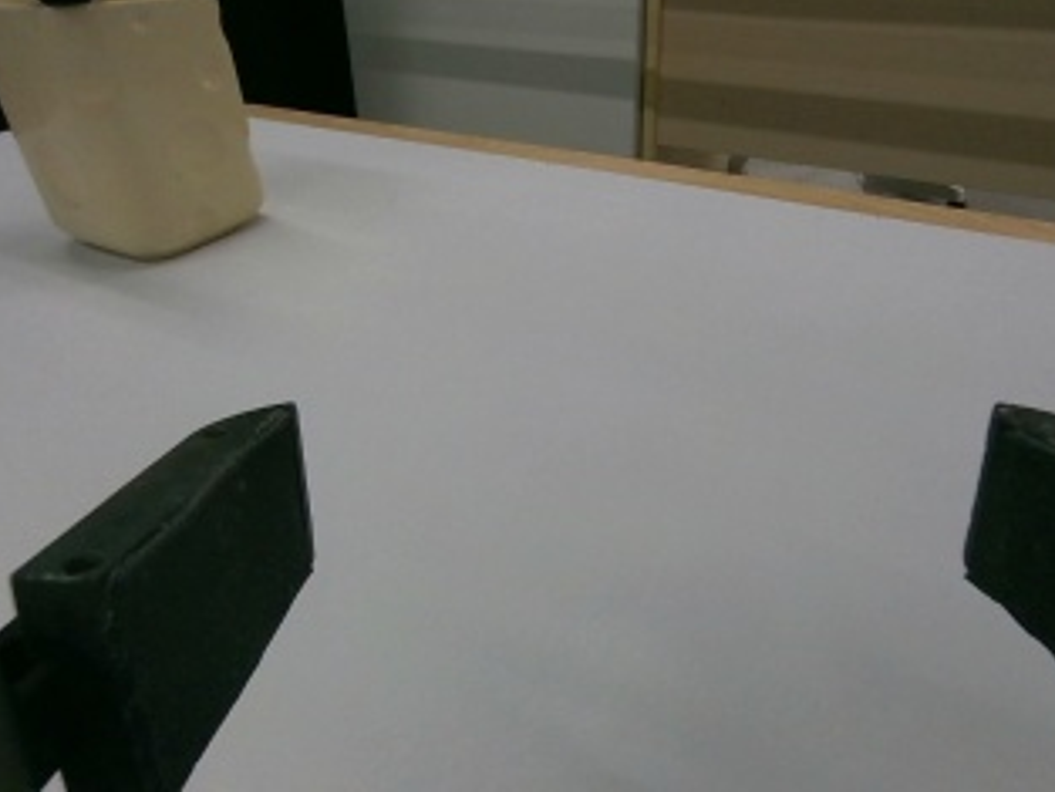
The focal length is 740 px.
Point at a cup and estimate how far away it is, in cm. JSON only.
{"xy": [119, 126], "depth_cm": 31.1}
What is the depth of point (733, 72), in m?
1.392
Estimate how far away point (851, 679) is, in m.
0.161
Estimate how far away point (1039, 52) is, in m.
1.151
